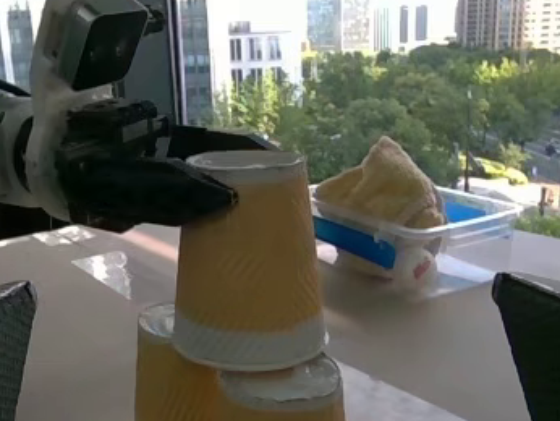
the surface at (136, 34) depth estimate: 31.7 cm
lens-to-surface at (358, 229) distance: 61.8 cm
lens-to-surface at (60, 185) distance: 29.8 cm
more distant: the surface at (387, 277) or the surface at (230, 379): The surface at (387, 277)
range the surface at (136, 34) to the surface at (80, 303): 32.5 cm
